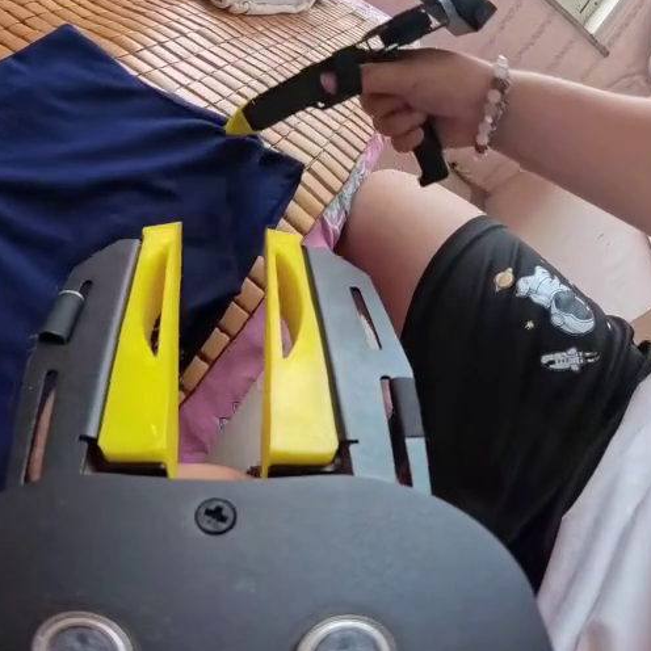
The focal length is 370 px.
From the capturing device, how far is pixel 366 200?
36.4cm

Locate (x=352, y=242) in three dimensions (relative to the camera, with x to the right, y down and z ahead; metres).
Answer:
(0.028, -0.080, 0.363)

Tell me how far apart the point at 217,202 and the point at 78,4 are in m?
0.364

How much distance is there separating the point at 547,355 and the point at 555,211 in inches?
47.28

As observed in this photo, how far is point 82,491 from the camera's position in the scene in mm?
48

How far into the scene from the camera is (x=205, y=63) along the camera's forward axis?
0.312m

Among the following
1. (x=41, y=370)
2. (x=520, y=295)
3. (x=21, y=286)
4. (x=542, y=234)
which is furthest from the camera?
(x=542, y=234)

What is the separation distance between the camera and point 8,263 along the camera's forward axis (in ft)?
0.503

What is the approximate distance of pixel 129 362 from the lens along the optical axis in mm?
71

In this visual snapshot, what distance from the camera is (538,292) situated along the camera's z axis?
0.254 meters

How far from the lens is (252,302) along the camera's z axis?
0.787 feet

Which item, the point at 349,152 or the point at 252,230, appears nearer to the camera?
the point at 252,230

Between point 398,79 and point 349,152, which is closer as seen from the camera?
point 398,79

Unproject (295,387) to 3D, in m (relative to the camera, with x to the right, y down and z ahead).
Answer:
(-0.006, 0.013, 0.078)

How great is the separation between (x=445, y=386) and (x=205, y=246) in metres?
0.196

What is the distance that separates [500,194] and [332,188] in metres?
1.503

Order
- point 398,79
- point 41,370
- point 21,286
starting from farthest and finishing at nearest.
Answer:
point 398,79
point 21,286
point 41,370

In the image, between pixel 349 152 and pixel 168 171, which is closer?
pixel 168 171

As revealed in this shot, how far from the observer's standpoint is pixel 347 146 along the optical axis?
1.201ft

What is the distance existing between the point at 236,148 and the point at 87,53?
172 millimetres

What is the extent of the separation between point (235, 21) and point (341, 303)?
0.507 meters

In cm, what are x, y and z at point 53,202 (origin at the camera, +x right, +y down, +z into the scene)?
(-16.9, -7.0, 17.9)

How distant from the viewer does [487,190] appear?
161.1 centimetres
